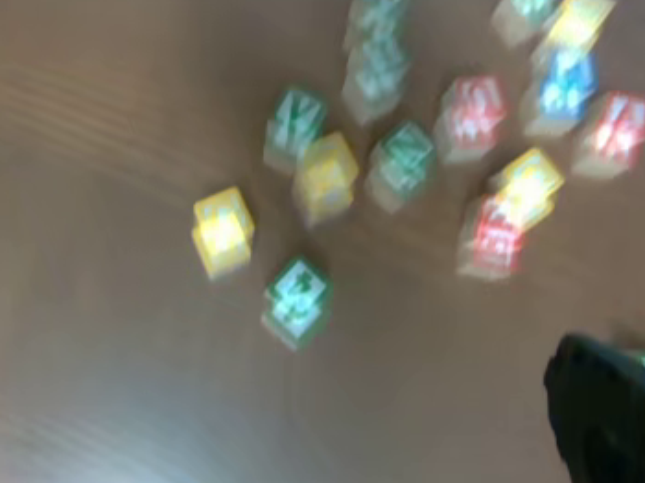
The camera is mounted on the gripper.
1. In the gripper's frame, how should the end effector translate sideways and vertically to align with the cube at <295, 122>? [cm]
right 3.0 cm, down 7.9 cm
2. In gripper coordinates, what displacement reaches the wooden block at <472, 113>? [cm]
right 14.7 cm, down 7.5 cm, forward 29.7 cm
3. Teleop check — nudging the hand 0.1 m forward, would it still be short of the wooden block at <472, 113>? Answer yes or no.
yes
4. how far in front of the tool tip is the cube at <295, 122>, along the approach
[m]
~0.289 m
